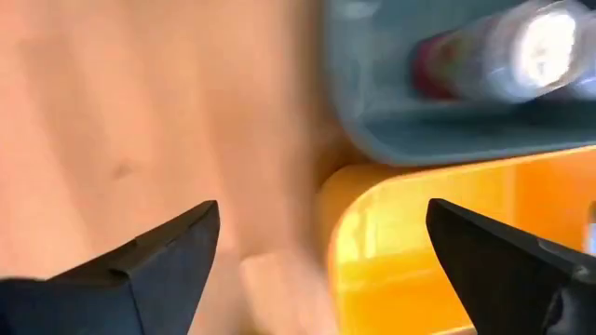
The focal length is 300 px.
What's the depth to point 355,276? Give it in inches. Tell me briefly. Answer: The distance between the lens and point 355,276 is 13.7 in.
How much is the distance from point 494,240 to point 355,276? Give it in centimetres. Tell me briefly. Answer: The Euclidean distance from point 494,240 to point 355,276 measures 29.3 cm.
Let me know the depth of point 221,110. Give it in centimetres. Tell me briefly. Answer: Point 221,110 lies at roughly 29.2 cm from the camera.
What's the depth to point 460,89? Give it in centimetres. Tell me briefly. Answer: From where the picture was taken, point 460,89 is about 25.0 cm away.
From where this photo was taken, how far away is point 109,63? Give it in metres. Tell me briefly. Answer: From the lens, point 109,63 is about 0.268 m away.
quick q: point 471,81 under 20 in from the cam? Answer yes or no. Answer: yes
